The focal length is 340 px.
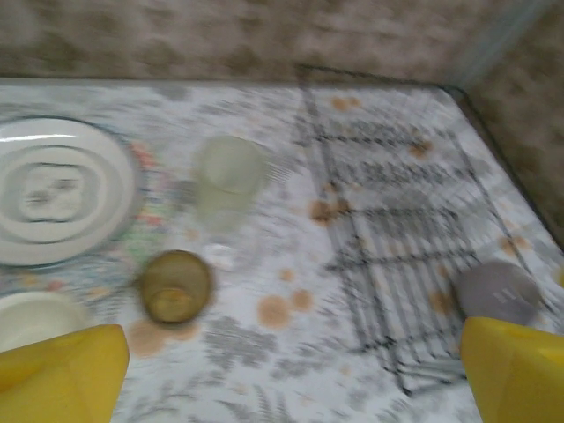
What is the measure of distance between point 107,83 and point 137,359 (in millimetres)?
412

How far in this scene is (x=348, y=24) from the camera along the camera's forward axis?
621 mm

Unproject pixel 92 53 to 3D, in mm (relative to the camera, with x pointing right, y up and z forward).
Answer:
(-289, 238, 509)

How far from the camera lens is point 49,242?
36.2cm

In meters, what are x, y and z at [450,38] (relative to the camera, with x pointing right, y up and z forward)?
(0.362, 0.380, 0.743)

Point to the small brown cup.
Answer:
(174, 286)

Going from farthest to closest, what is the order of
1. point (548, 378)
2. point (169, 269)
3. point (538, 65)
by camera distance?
1. point (538, 65)
2. point (169, 269)
3. point (548, 378)

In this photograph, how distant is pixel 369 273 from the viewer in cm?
49.7

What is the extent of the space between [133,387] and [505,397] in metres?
0.357

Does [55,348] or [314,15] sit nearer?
[55,348]

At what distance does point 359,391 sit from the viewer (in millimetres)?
406

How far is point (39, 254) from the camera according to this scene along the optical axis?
349 mm

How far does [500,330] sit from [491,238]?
0.628m

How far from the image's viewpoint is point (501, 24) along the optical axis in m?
0.734

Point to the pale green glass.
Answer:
(227,176)

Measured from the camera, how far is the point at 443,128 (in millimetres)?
753

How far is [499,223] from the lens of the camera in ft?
2.115

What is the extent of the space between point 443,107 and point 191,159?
608mm

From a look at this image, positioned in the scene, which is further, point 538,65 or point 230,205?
point 538,65
